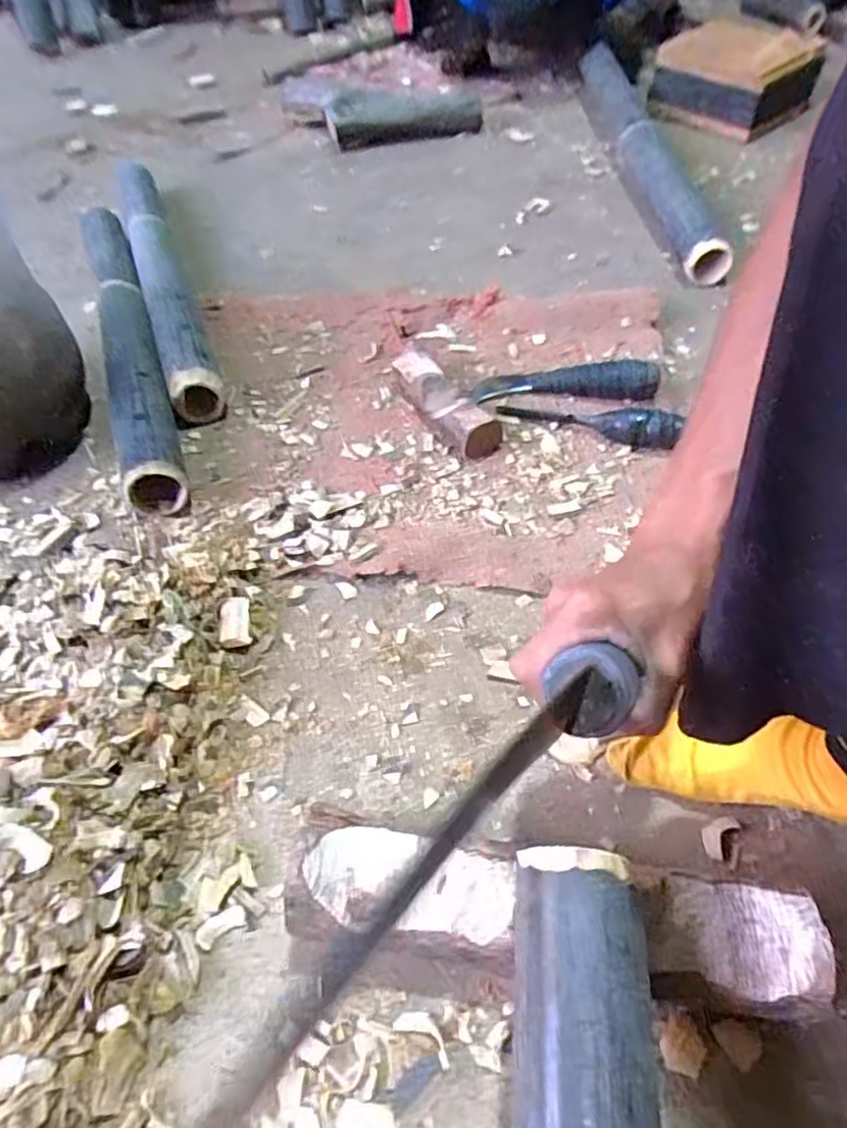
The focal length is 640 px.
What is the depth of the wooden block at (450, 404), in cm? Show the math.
Endpoints: (394, 359), (494, 453)
Actual size ≈ 15.1 cm
Apparent size = sqrt((494 - 394)^2 + (453 - 359)^2) = 137 px
Distance from the camera = focal length * actual size / apparent size = 640 * 15.1 / 137 = 70.5 cm
